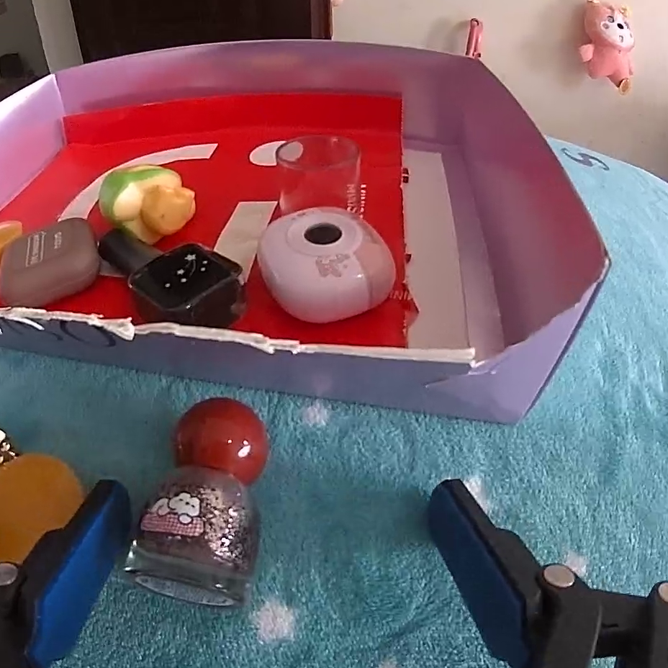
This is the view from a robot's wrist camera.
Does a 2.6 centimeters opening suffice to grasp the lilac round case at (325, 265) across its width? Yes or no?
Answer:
no
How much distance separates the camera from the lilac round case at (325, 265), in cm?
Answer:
about 14.4 centimeters
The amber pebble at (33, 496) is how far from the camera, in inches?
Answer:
about 4.2 inches
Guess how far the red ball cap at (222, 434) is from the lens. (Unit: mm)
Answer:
about 111 millimeters
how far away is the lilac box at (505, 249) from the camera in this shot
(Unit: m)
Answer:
about 0.160 meters
